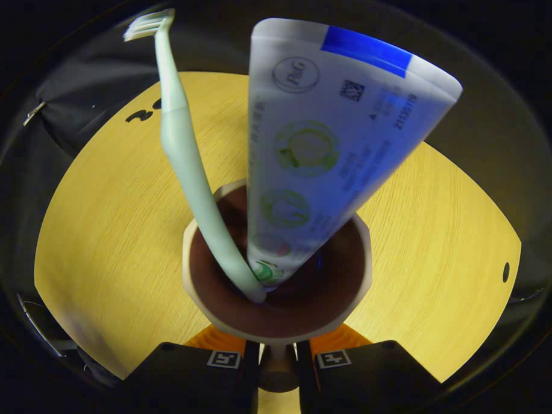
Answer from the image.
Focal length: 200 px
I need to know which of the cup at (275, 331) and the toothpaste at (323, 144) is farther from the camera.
the cup
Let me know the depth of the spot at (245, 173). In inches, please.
8.8 in
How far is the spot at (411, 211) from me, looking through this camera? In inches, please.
8.4 in
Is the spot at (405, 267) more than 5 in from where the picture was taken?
yep
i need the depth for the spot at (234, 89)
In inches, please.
11.4 in
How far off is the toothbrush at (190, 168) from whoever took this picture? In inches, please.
2.4 in
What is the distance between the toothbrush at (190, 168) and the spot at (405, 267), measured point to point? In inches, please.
9.7 in
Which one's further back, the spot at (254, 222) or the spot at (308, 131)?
the spot at (254, 222)
